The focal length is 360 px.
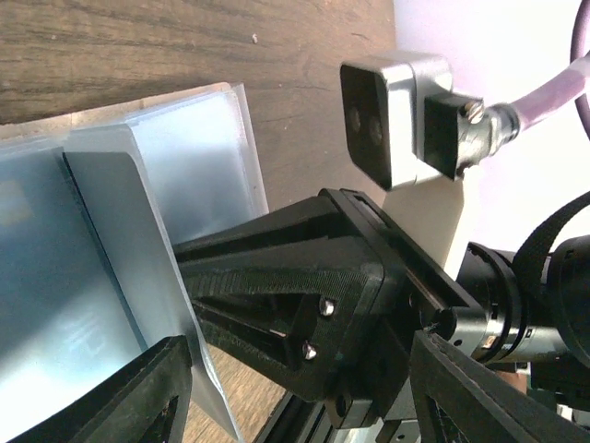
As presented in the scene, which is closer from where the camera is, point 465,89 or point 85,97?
point 85,97

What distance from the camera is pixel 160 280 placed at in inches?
3.89

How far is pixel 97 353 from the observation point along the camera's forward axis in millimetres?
120

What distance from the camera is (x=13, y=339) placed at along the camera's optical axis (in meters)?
0.10

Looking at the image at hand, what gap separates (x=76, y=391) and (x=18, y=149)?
0.08 metres

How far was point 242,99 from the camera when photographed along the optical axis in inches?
7.97

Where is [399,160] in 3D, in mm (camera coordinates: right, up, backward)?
(34, 21, -120)

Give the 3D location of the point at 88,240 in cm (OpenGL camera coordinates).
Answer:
(-6.9, -0.5, -11.8)

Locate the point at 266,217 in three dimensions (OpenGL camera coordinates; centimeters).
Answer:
(-1.3, 0.3, -15.0)

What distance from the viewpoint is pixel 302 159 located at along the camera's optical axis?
27.0 centimetres

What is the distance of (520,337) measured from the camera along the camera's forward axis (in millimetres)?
155

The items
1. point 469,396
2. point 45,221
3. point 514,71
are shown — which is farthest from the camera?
point 514,71

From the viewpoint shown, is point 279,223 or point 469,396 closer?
point 469,396

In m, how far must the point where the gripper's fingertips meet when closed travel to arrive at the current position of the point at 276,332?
0.05

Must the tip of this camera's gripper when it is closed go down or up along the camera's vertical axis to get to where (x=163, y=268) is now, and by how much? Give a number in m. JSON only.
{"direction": "up", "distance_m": 0.023}

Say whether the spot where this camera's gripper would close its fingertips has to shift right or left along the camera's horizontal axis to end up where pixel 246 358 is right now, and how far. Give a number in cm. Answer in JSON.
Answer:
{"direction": "left", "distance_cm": 2.0}

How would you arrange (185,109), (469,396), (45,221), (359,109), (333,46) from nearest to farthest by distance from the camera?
(469,396) → (45,221) → (359,109) → (185,109) → (333,46)

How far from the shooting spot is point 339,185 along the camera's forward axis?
33.9 centimetres

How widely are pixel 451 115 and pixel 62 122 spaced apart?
0.392ft

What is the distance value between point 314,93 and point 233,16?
10.6cm

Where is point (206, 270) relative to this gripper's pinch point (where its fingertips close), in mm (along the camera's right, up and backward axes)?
(-31, 19, -25)

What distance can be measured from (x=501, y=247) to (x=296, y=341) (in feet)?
2.07

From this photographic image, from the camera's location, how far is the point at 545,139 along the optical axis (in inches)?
22.35

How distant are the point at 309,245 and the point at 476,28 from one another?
23.56 inches

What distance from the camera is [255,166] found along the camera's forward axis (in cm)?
21.1

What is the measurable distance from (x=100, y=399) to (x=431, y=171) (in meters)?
0.11
